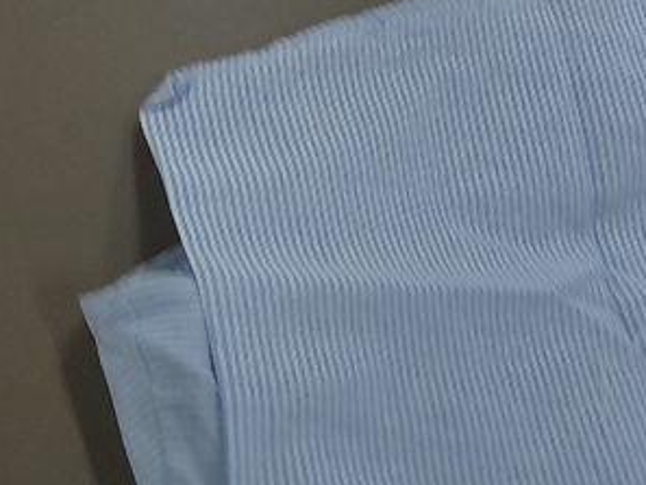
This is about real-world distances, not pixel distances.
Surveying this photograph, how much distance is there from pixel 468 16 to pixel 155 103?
11.8cm

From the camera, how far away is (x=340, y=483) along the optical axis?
0.258 metres

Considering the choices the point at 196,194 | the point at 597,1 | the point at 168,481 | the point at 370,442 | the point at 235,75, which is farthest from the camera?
the point at 597,1

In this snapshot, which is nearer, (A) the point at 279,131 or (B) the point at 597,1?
(A) the point at 279,131

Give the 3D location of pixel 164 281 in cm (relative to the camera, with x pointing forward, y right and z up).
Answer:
(26.5, -4.2, -1.0)

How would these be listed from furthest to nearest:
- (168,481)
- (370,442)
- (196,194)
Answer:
(196,194) → (370,442) → (168,481)

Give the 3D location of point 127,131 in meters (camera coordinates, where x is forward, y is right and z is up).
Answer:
(0.302, -0.059, 0.034)

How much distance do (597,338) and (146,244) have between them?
5.19 inches

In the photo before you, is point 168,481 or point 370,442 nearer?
point 168,481

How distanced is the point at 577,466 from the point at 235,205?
0.115 metres

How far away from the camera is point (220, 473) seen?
0.248 meters

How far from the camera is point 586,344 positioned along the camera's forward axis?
11.85 inches

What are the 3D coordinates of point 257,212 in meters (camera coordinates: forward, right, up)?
(0.290, -0.019, 0.009)

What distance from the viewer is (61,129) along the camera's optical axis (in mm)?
297

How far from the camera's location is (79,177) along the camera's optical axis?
29.2cm

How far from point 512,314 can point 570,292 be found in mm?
23

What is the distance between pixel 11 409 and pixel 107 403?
25 mm

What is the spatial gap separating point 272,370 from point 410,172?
8.3 centimetres

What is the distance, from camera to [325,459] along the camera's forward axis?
10.19 inches

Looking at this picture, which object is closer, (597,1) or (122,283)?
(122,283)

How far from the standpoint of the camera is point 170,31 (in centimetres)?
32.2

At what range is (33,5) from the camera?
0.314 m

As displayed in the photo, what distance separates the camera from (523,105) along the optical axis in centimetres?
33.7
